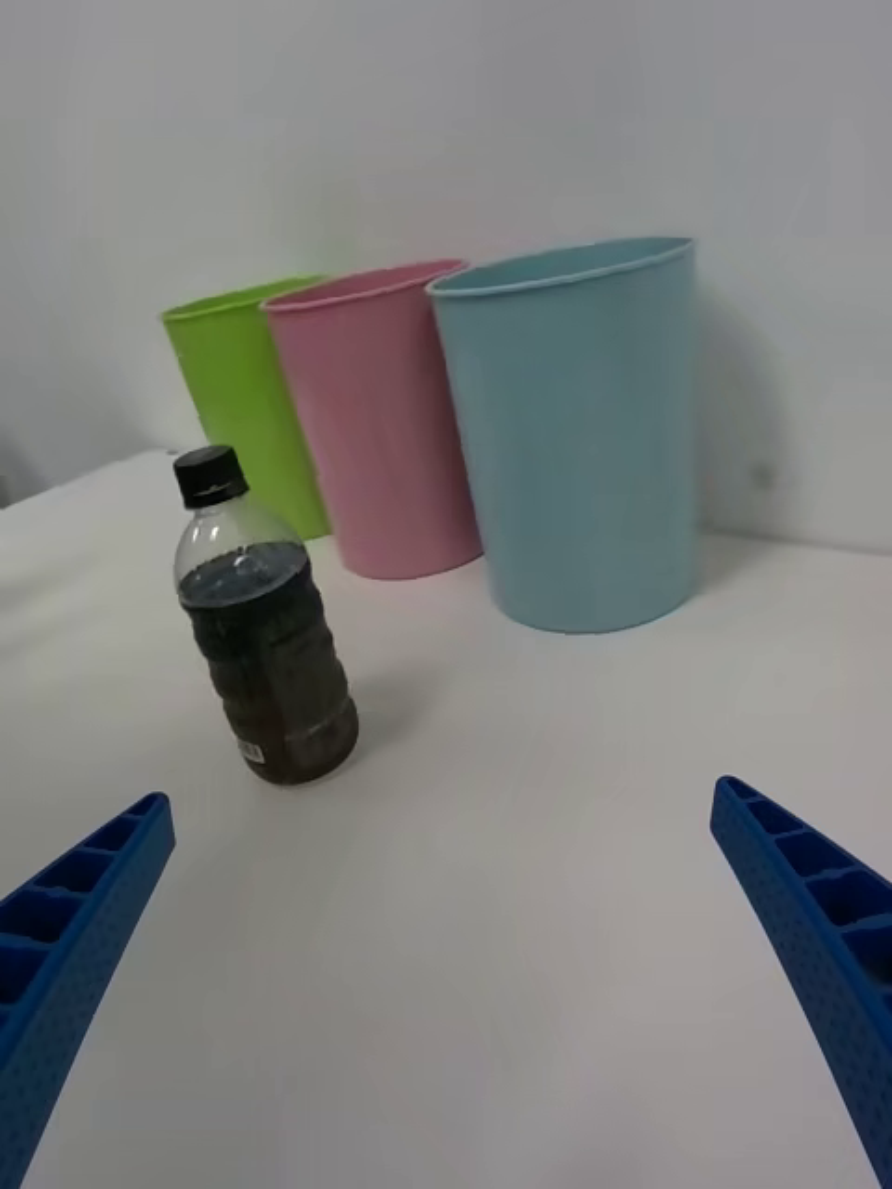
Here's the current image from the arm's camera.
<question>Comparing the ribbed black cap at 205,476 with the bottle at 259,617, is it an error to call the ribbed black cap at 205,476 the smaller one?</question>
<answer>No.</answer>
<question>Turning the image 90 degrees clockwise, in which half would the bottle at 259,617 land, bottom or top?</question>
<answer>Top.</answer>
